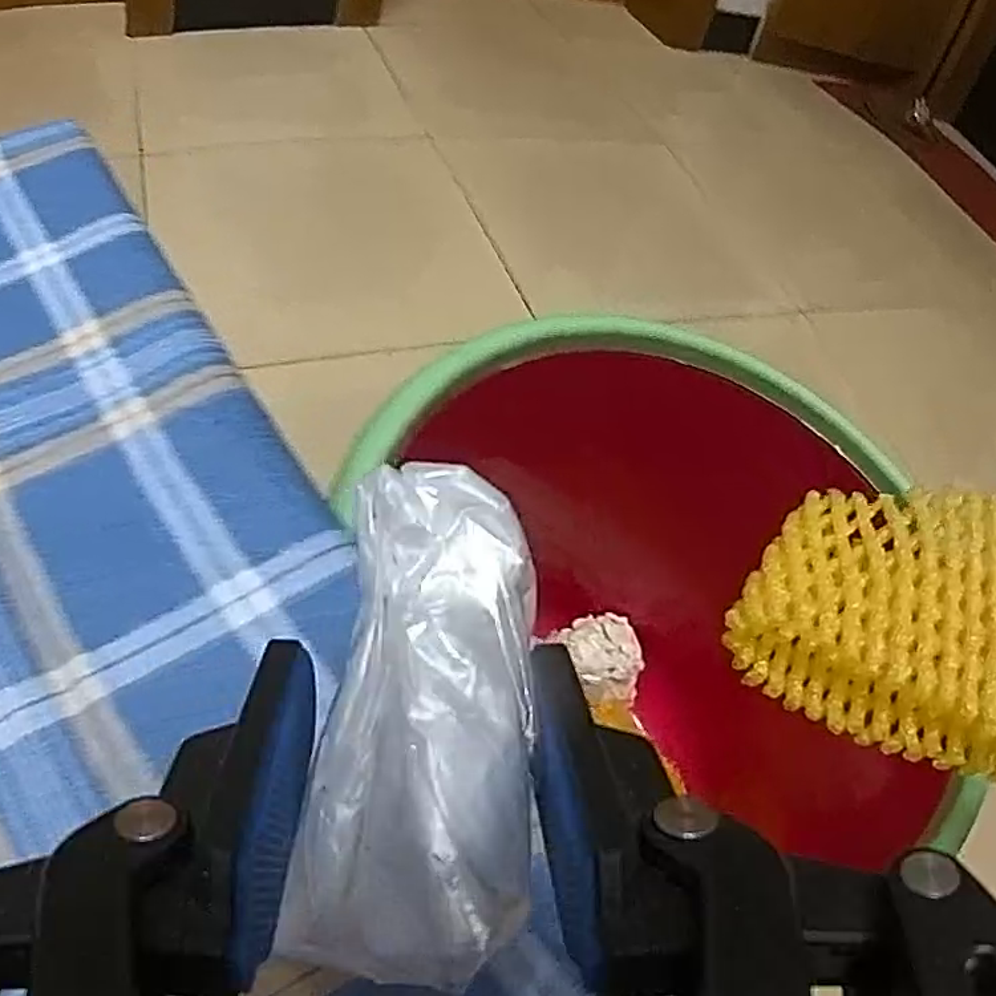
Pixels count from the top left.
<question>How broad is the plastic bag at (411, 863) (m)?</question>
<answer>roughly 0.026 metres</answer>
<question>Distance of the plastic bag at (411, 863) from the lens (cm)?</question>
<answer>roughly 9.2 centimetres</answer>
